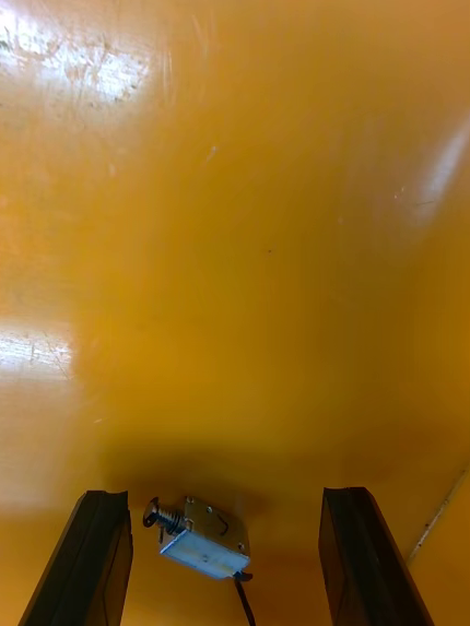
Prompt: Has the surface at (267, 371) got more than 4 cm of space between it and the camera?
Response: yep

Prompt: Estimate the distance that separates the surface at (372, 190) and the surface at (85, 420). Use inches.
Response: roughly 3.1 in

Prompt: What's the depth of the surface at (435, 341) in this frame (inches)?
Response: roughly 3.8 in

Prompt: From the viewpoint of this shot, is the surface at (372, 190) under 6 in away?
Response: yep

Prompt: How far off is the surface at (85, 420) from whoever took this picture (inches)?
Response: roughly 3.8 in

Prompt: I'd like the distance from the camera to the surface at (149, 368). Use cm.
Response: roughly 9.3 cm

